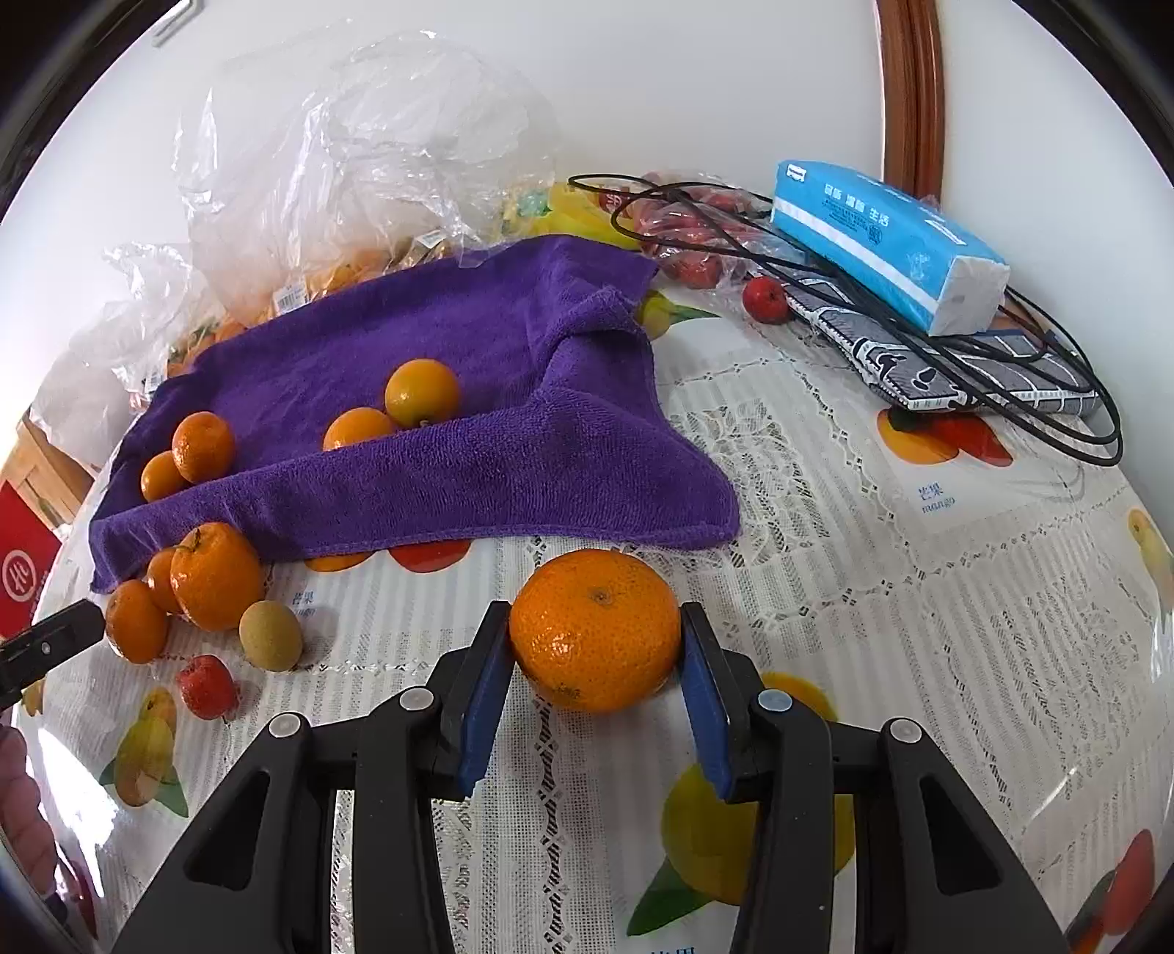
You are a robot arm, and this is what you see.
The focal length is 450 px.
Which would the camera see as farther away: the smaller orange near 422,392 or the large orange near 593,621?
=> The smaller orange
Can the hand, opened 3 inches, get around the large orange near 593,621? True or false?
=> True
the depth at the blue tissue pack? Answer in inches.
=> Around 6.8 inches
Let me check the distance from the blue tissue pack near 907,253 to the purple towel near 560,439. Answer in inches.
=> Around 8.4 inches
